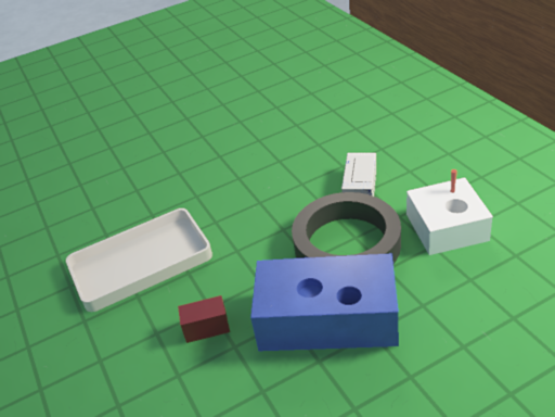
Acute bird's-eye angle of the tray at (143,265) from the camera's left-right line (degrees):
28°
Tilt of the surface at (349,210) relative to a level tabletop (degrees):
90°
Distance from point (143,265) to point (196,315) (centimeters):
11.4 centimeters
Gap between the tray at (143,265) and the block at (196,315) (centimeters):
6.2 centimeters
